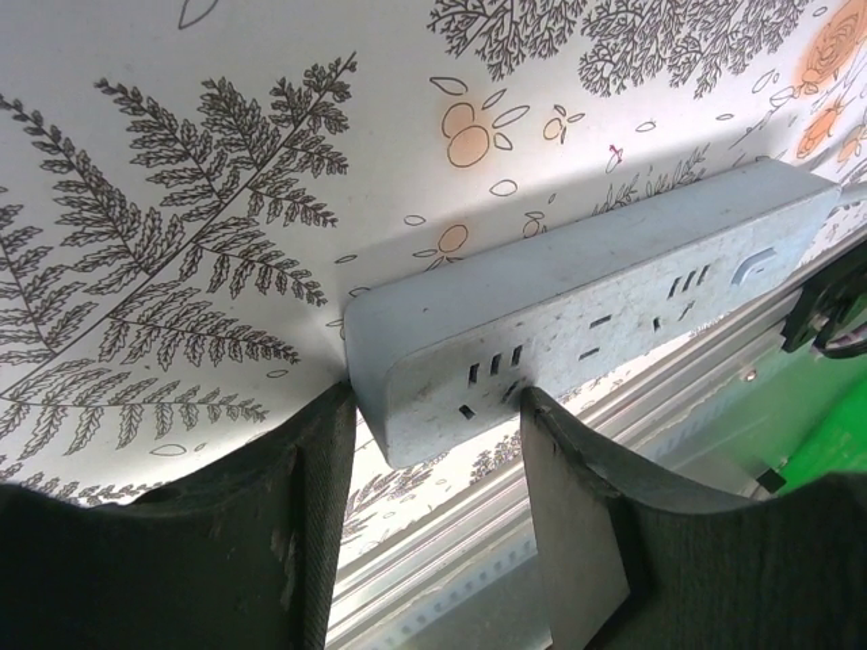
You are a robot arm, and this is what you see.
By how much should the gripper move forward to bring its tips level with the white strip? A rough figure will do.
1 cm
aim check on the white strip, tolerance 3.2 cm
1) Yes 2) No
2
